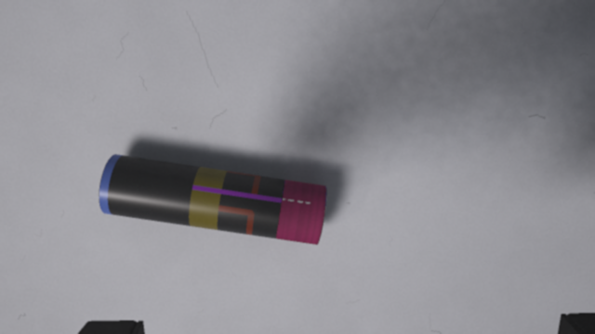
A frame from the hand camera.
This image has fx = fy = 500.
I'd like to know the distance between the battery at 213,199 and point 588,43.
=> Around 11.9 cm, point to point.
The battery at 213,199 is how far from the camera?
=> It's 14.2 cm away.
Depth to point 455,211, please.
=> Point 455,211 sits about 16.1 cm away.
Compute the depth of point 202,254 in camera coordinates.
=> About 16.6 cm from the camera.
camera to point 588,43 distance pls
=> The camera is 14.7 cm from point 588,43.
